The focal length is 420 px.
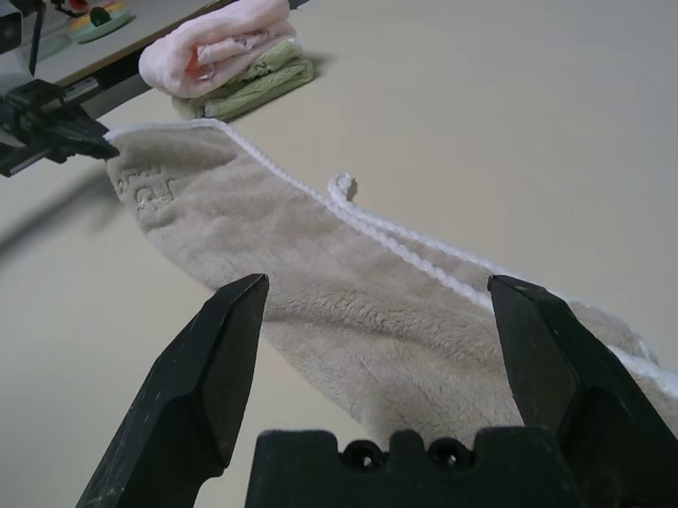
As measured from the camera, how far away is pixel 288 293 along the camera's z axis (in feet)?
0.89

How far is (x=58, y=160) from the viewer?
1.345 ft

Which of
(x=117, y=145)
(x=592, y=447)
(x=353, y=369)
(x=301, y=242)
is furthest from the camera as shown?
(x=117, y=145)

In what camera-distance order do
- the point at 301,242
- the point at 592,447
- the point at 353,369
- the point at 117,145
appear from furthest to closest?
the point at 117,145 > the point at 301,242 > the point at 353,369 > the point at 592,447

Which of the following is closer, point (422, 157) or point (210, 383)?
point (210, 383)

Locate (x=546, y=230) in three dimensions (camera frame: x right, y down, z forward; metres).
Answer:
(0.127, -0.015, 0.251)

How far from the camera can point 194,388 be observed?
0.08 metres

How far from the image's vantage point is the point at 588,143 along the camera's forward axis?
294 mm

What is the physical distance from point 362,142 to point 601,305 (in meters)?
0.24

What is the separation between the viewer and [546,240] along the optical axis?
245mm

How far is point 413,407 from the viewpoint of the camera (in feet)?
0.65

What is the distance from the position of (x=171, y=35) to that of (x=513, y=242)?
47.7cm

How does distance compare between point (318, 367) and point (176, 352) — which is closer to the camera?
point (176, 352)

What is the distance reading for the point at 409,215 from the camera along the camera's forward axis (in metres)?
0.29

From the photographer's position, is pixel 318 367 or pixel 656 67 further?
pixel 656 67

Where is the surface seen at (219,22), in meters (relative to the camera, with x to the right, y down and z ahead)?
(-0.124, -0.252, 0.450)

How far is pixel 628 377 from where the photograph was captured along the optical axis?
0.254 feet

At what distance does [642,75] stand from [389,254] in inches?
10.30

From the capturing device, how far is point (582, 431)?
0.08m

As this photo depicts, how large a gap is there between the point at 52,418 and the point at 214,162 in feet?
0.83

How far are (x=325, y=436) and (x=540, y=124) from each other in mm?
334

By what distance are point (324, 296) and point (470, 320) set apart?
0.09 meters

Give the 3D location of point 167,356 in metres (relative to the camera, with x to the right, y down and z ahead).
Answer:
(-0.035, 0.021, 0.088)
